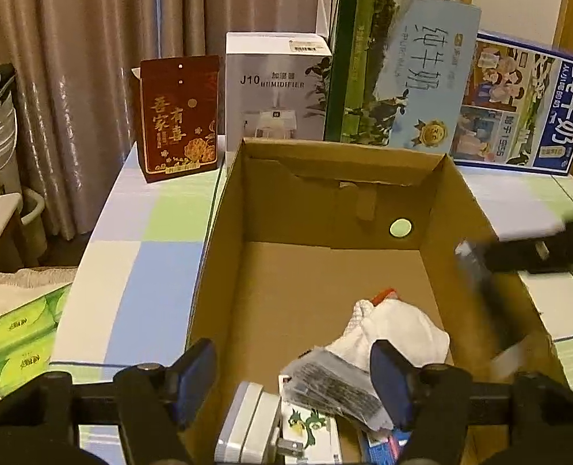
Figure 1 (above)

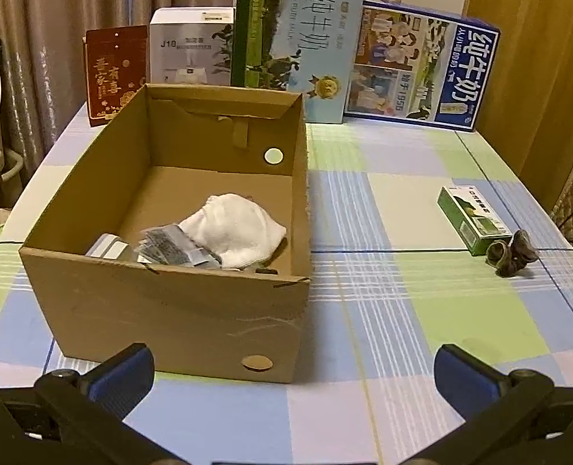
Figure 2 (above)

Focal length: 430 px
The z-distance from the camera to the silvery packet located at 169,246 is 400 mm.
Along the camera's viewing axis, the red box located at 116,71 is 642 mm out.
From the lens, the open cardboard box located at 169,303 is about 291 mm away.
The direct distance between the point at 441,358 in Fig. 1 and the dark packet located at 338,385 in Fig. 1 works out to 113 mm.
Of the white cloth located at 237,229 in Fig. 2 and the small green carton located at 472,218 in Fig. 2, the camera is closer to the white cloth.
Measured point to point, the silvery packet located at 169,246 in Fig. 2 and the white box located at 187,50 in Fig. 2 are 390 mm apart.
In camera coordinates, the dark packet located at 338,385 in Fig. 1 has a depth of 284 mm.
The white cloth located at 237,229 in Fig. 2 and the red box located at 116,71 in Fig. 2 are 404 mm apart.
